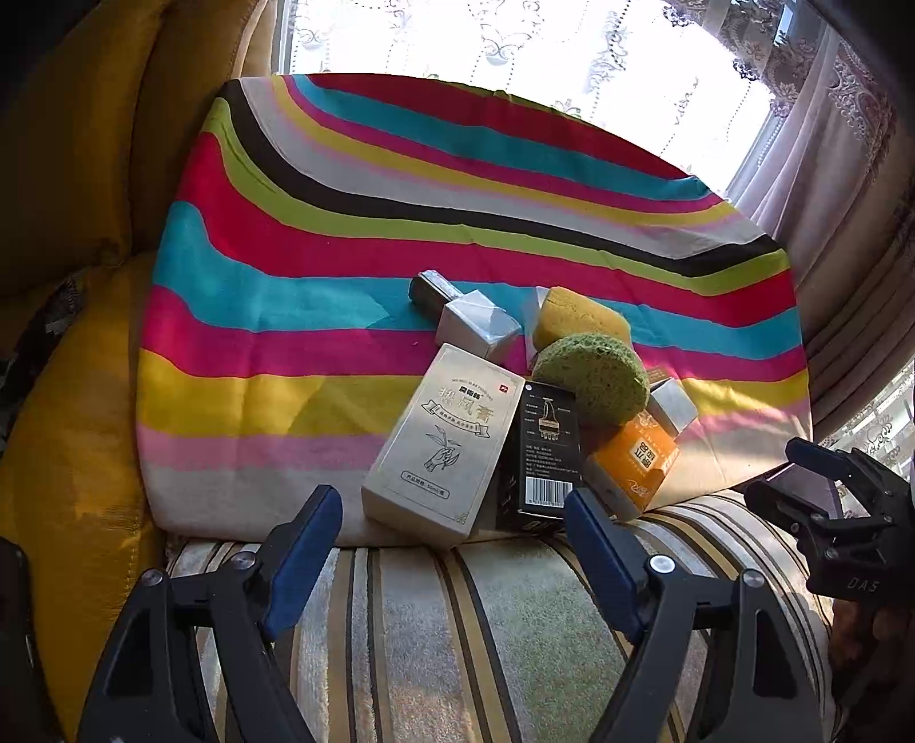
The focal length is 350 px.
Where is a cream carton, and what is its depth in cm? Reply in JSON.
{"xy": [427, 483], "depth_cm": 14.9}
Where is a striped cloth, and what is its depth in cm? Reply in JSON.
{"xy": [287, 347], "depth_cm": 23.0}
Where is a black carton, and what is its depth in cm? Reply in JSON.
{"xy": [541, 455], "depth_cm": 18.2}
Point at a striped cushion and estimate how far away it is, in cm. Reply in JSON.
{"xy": [487, 640], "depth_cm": 11.5}
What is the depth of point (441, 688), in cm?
9.4
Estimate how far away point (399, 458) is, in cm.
15.2
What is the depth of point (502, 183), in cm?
47.5
